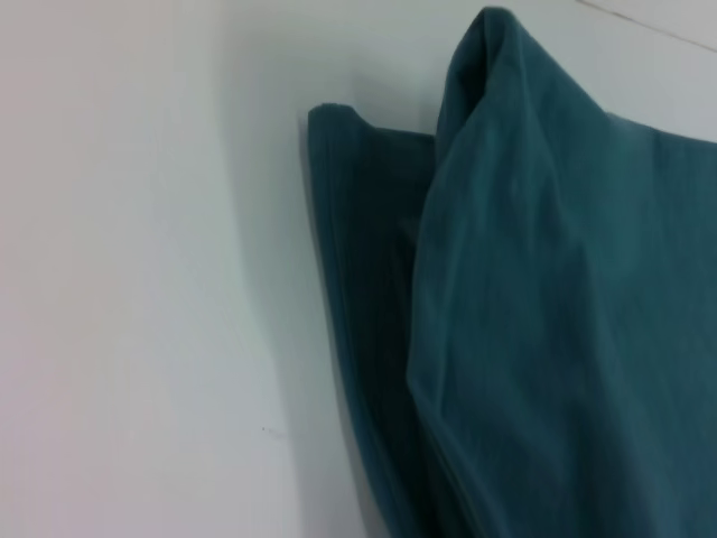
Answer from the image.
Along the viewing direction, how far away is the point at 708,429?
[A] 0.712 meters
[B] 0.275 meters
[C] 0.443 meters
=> B
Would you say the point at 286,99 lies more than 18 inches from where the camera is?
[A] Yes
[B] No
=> B
